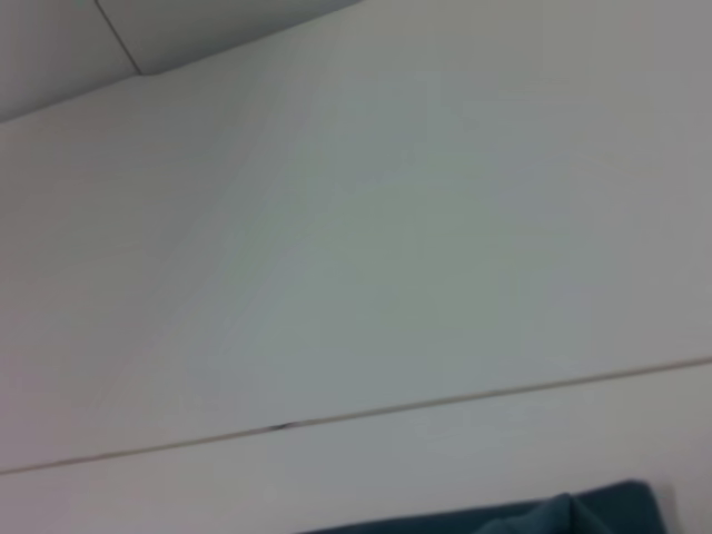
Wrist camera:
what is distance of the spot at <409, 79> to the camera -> 594 mm.
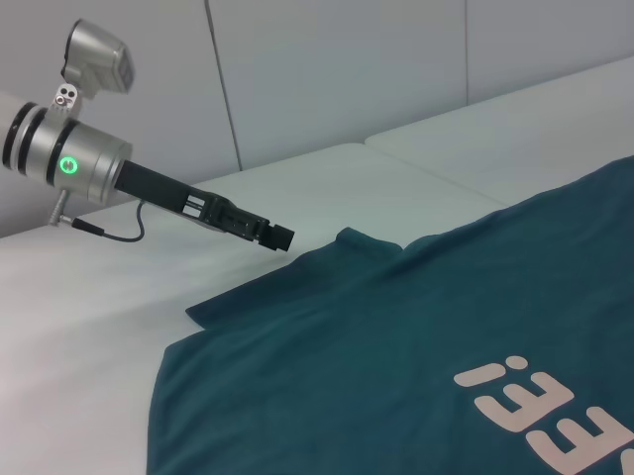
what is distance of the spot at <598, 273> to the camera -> 477 mm.
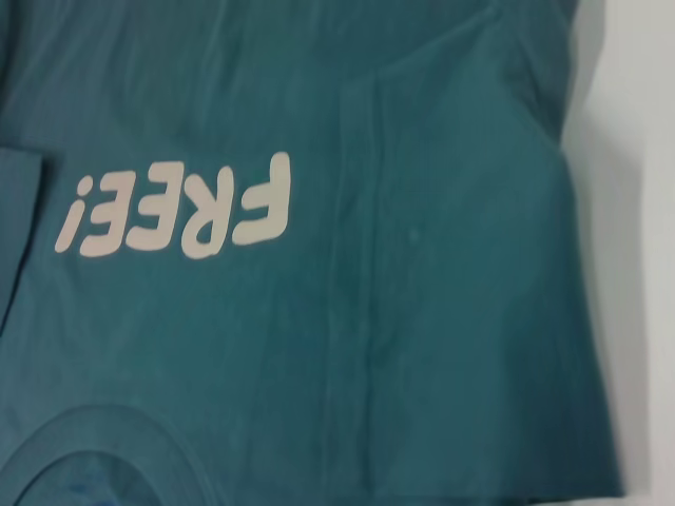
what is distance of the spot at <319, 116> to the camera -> 327 mm.
